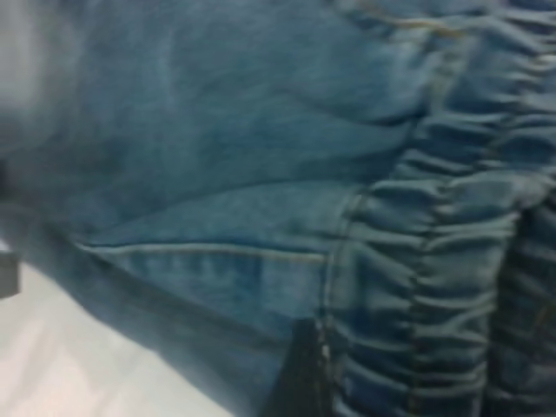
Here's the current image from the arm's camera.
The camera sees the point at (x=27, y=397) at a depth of 33cm.
